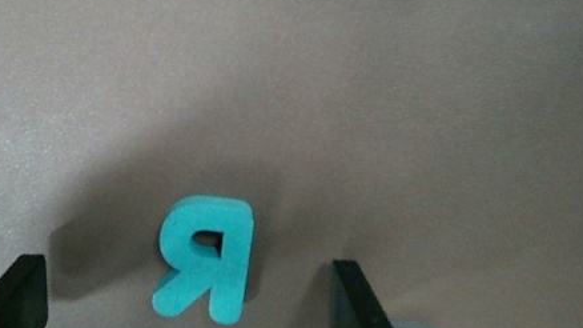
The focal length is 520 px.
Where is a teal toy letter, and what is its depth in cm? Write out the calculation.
Location: (204, 267)
Edge pixels: (198, 298), (211, 196)
Size in pixels = √((211 − 198)² + (298 − 196)²) = 103 px
Real size ≈ 2.9 cm
Distance from the camera = focal length × real size / size in pixels = 520 × 2.9 / 103 = 14.6 cm
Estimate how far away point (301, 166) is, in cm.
14.6
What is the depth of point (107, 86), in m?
0.146
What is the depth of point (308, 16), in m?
0.142
